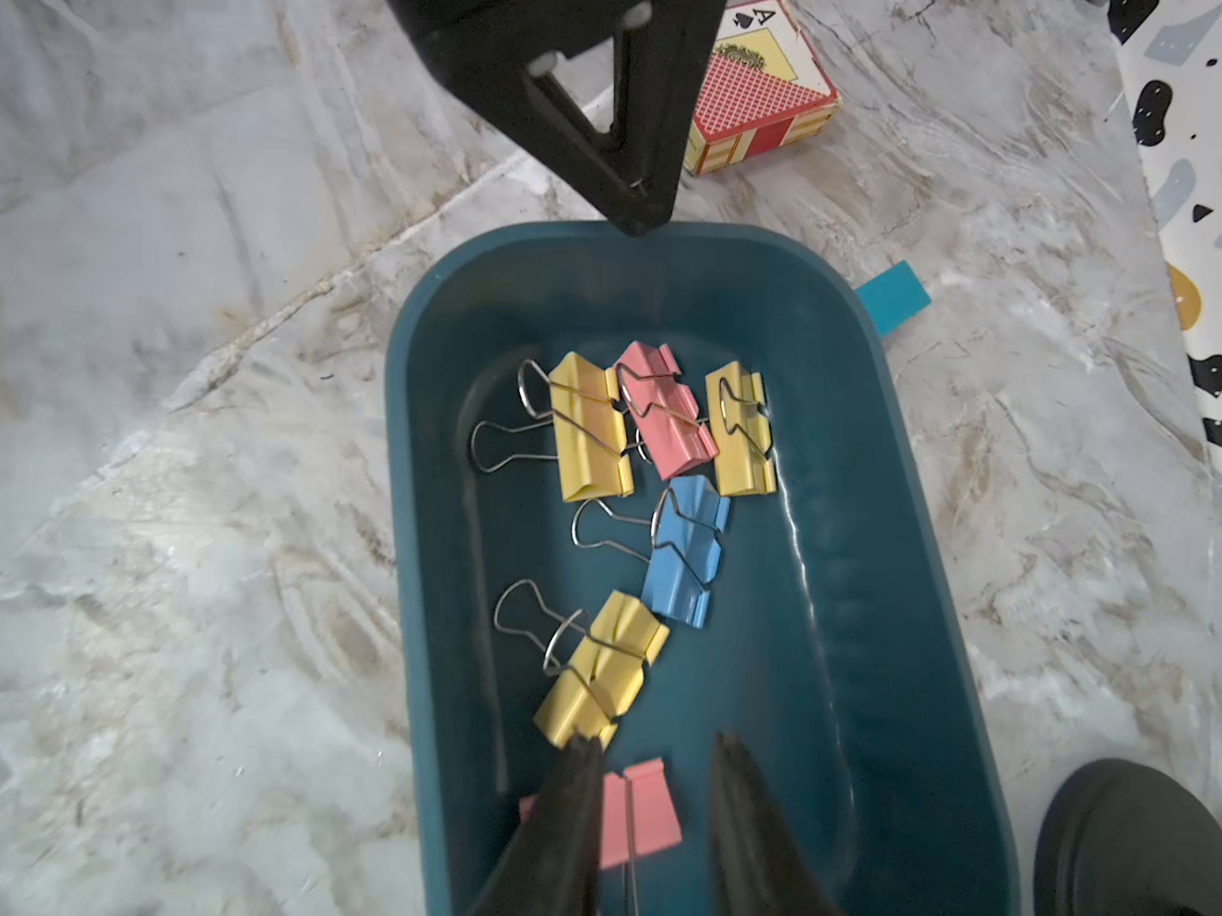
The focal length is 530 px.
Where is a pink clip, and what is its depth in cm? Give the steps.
Position in the image: (665, 412)
Opposite edges: (633, 343), (691, 467)
Size in pixels = √((691 − 633)² + (467 − 343)²) = 137 px
Actual size ≈ 5.2 cm
Depth = focal length × actual size ÷ size in pixels = 530 × 5.2 ÷ 137 = 20.1 cm
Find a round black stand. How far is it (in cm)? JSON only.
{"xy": [1139, 869], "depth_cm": 22.9}
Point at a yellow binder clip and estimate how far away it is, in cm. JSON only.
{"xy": [586, 422], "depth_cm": 20.0}
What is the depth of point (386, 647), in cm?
18.7
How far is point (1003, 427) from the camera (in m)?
0.29
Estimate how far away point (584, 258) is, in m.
0.18
